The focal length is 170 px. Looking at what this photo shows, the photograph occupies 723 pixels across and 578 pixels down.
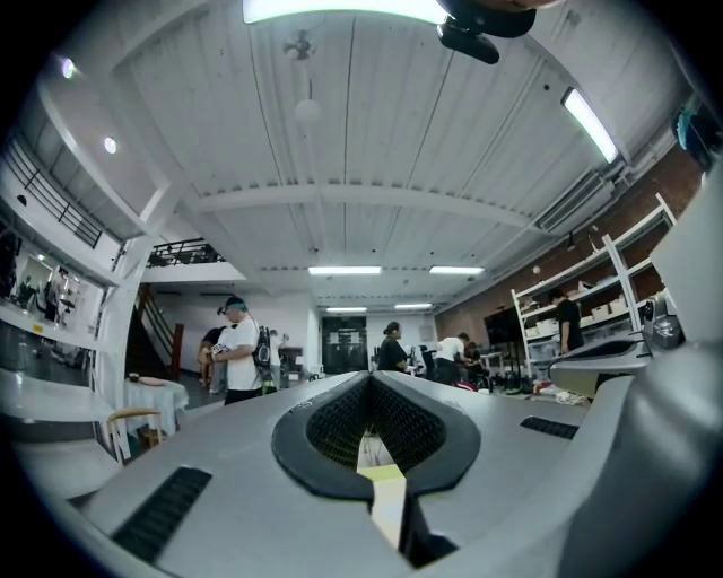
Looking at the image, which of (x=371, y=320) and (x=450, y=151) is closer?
(x=450, y=151)

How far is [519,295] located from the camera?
2731mm

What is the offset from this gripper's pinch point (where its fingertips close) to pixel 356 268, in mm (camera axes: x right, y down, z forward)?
(-185, -391, 2767)

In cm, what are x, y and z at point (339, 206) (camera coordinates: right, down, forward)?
(-36.1, -108.4, 211.2)

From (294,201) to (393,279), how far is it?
308.2 cm

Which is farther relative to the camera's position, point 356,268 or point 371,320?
point 371,320

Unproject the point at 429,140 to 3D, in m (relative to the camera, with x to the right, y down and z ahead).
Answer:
(0.619, -1.455, 1.313)

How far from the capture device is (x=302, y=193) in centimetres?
171.9

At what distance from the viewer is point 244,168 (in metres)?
1.419

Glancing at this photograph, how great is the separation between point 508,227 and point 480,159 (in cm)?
168.3

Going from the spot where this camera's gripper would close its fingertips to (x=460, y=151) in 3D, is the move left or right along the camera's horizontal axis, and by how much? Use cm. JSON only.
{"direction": "right", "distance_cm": 98.1}

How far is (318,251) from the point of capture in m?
3.019

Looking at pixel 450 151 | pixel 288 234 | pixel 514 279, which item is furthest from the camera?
pixel 514 279

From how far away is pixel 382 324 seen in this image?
5218 mm

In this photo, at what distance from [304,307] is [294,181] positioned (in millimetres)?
3512

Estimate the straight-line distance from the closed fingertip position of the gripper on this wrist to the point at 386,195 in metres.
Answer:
2.060

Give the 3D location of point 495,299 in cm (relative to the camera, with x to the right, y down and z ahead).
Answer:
(338.2, 31.2, 387.9)

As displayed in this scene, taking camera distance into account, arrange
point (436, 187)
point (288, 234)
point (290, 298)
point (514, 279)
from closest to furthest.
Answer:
point (436, 187) → point (288, 234) → point (514, 279) → point (290, 298)

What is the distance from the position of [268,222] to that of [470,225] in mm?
3187

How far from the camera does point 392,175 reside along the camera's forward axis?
1.717m

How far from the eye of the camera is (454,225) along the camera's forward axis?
2504 millimetres

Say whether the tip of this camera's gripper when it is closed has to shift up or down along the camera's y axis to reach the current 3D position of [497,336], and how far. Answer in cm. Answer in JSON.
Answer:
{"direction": "down", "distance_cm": 116.6}

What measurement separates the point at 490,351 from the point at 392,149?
15.893 ft

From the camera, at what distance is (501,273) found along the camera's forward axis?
3.742 metres

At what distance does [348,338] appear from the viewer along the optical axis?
5245mm

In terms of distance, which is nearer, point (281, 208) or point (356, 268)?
point (281, 208)

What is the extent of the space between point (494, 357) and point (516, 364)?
0.671 meters
